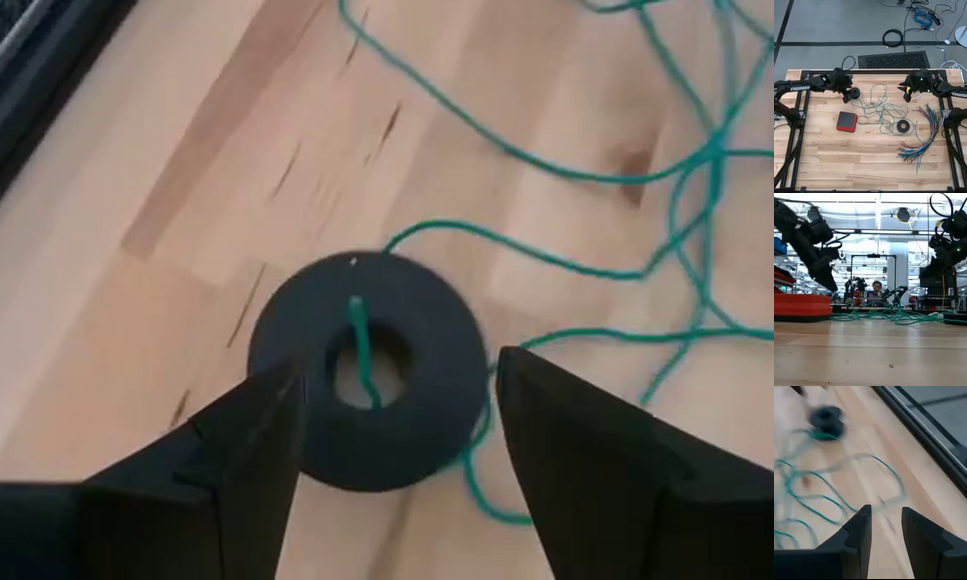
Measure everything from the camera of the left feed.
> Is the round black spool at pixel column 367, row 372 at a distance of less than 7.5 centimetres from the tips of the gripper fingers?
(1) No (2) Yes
(2)
